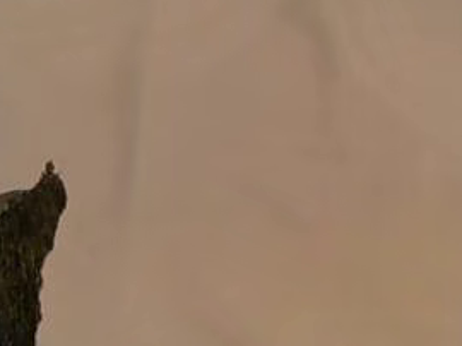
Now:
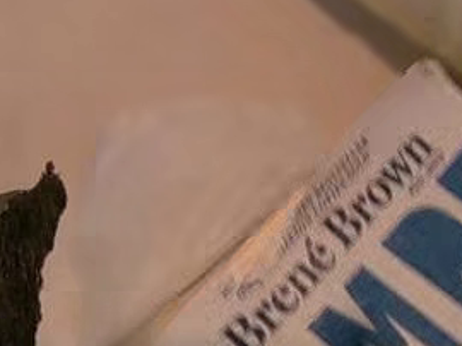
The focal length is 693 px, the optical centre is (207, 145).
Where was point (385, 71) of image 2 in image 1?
out of view
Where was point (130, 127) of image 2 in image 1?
out of view
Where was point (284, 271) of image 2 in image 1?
out of view
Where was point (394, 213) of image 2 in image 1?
out of view
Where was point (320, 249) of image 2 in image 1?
out of view
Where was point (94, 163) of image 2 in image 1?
out of view
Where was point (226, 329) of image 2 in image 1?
out of view
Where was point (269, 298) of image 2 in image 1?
out of view
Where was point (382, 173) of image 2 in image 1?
out of view
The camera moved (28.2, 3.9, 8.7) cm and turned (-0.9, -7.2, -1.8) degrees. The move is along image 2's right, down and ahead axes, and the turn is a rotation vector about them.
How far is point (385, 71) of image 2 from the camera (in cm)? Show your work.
Match in image 1: out of view, so can't triangulate
Depth by eye: about 29.4 cm
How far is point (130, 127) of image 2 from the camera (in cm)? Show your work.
Match in image 1: out of view, so can't triangulate
Depth by eye: about 28.9 cm
